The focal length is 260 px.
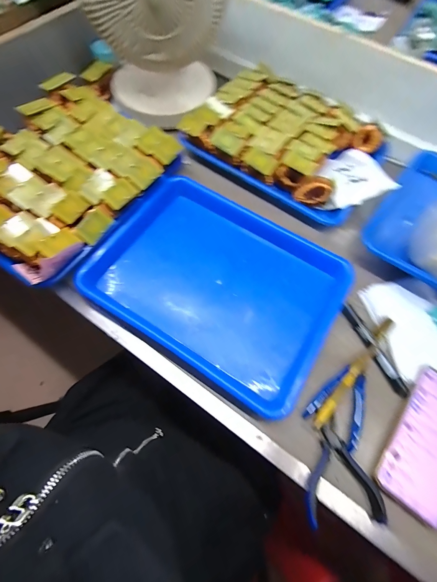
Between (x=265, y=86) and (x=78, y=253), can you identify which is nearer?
(x=78, y=253)

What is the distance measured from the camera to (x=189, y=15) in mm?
388

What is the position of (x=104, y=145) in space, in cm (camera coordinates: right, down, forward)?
(-17.6, -22.5, 40.9)

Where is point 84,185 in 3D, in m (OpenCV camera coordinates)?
(-0.195, -0.154, 0.386)

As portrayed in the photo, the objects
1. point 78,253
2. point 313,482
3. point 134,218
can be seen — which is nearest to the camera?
point 313,482

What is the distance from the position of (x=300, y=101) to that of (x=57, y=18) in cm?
44.3

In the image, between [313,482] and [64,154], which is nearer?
[313,482]

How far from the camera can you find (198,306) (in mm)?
394

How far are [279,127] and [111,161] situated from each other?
283 mm

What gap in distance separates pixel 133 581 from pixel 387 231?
18.80 inches

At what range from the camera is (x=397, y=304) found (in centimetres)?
39.3

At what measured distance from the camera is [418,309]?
38.7 cm

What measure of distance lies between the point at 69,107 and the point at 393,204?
541 mm

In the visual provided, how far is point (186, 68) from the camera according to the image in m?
0.463

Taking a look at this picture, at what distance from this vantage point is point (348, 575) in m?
0.478

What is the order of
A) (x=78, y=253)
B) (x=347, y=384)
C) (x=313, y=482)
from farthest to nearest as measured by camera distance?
(x=78, y=253), (x=347, y=384), (x=313, y=482)

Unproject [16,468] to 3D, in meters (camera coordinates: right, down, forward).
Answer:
(-0.146, 0.128, 0.191)

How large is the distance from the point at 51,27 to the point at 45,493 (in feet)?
2.182

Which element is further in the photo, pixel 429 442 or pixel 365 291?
pixel 365 291

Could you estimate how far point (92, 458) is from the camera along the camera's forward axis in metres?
0.215

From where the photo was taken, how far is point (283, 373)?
348mm

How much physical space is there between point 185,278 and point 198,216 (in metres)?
0.115

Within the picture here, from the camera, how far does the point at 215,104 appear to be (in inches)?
18.27
